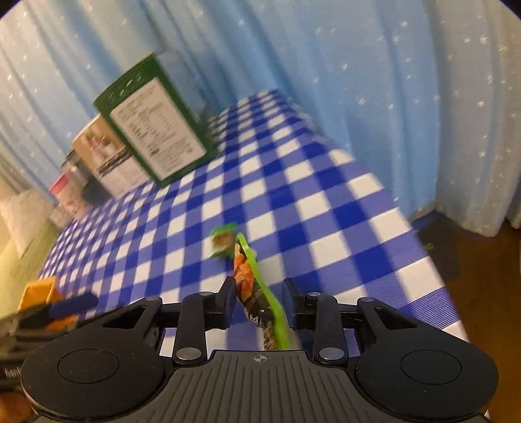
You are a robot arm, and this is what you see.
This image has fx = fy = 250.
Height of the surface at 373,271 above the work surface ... 0.000 meters
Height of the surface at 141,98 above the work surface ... 0.154 meters
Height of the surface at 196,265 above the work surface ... 0.000 meters
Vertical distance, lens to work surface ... 0.172 meters
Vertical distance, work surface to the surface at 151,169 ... 0.041 meters
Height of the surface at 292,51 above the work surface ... 0.063 meters
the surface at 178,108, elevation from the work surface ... 0.106 meters
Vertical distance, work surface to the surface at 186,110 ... 0.097 meters
